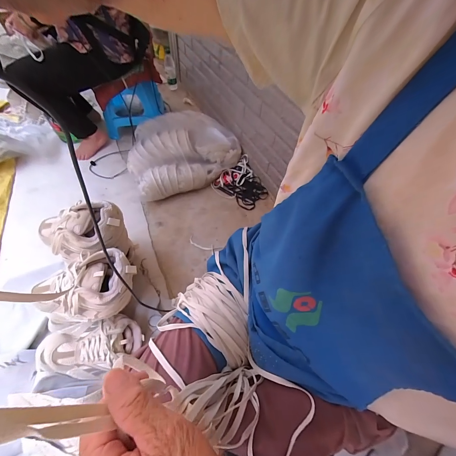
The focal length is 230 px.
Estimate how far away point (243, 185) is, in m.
1.074
